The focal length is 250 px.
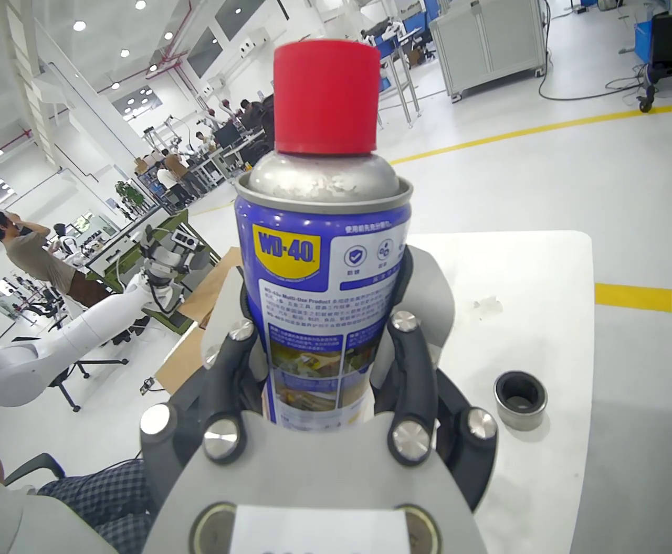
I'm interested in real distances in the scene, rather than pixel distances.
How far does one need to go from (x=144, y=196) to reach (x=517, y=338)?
642.6cm

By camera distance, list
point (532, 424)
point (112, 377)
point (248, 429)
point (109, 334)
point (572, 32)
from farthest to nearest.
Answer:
point (572, 32) > point (112, 377) > point (109, 334) > point (532, 424) > point (248, 429)

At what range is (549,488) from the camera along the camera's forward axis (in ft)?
0.787

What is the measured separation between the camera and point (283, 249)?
0.074m

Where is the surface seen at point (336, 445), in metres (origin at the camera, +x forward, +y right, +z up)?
(0.058, 0.002, -0.042)

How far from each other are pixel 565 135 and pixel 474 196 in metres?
0.837

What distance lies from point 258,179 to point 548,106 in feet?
10.059

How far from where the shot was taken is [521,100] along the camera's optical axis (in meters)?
2.294

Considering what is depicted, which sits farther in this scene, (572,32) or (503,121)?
(572,32)

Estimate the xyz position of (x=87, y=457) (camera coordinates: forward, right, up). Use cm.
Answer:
(148.5, -155.6, -124.4)

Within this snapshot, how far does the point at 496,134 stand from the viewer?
2090mm

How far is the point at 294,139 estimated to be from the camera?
2.88 inches

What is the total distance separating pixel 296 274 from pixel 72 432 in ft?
9.408

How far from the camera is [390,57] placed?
314.8 centimetres

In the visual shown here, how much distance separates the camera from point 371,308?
8.7cm

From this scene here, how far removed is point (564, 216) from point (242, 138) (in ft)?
16.180

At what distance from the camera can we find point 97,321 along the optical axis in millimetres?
546

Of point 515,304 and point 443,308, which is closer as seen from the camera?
point 443,308

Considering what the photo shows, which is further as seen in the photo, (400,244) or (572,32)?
(572,32)

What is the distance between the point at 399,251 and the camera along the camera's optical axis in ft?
0.277

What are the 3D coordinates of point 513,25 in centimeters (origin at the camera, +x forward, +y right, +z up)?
(224.9, 193.0, 247.1)

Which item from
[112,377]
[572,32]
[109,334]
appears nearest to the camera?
[109,334]

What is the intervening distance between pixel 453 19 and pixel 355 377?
12.663ft
